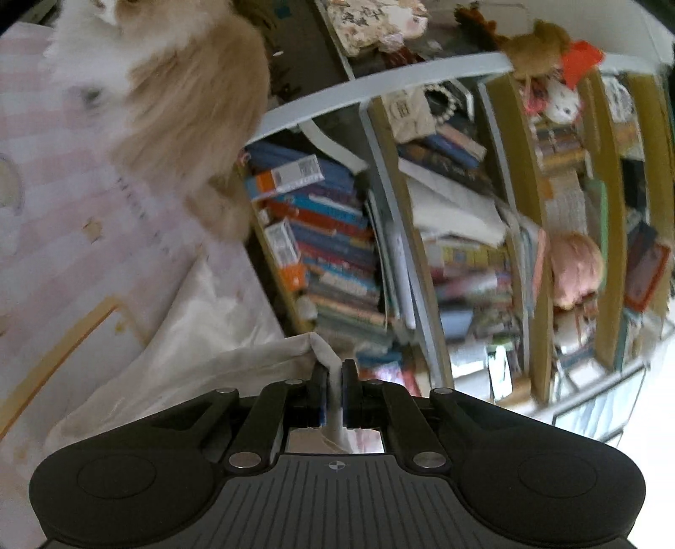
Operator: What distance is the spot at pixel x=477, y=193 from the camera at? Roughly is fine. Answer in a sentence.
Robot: Measured from the camera, the spot at pixel x=477, y=193 is 58 centimeters away.
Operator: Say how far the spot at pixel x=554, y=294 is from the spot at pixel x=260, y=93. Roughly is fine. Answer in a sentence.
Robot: A string stretched from the spot at pixel x=554, y=294 to the spot at pixel x=260, y=93 would measure 72 centimeters.
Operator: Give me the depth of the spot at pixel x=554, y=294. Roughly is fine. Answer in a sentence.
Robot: Seen from the camera, the spot at pixel x=554, y=294 lies at a depth of 61 centimeters.
